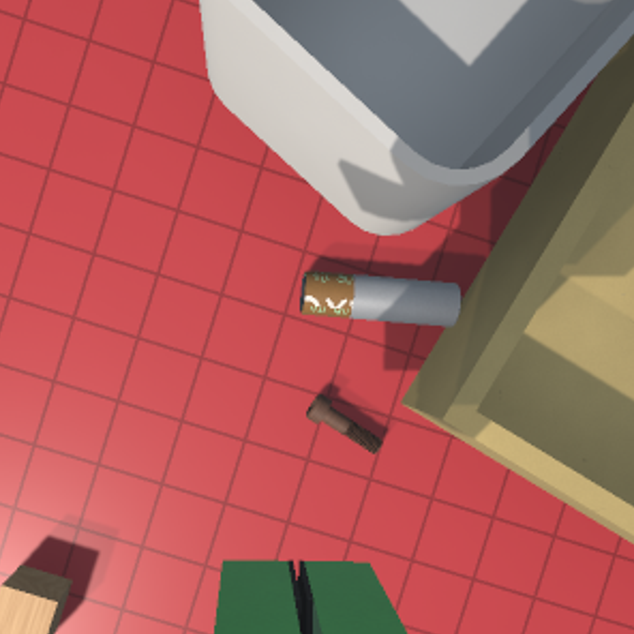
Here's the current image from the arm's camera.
Input: How far is the block at pixel (28, 611) displaced sideways from the gripper fingers in centimetres?
Output: For the block at pixel (28, 611): 7.7 cm to the left.
Input: Is the battery located at the right of the gripper, in this picture? Return a boolean.
Output: true
Input: is the bolt left of the jaws
Return a boolean.
Output: false
Input: After going 20 cm forward, am I still short of the bolt? Return a boolean.
Output: false
Input: Is moving up or moving down in the wrist cam view what aims the gripper at the bolt?
Output: Needs to go up.
Input: Please estimate how far the block at pixel (28, 611) lies ahead of the gripper tips along its pointing axis. I need it in centimetres.
Output: 7.1 cm.
Input: Could you estimate how far the battery is from the camera in centimetres?
Output: I'd estimate 20.2 cm.
